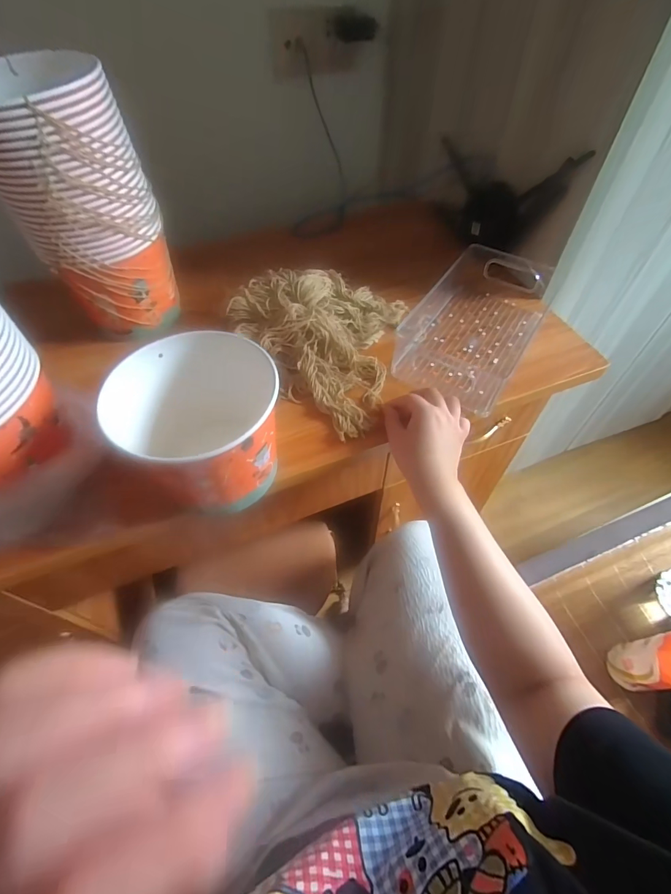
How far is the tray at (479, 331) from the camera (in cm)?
61.2
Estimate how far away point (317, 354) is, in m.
0.544
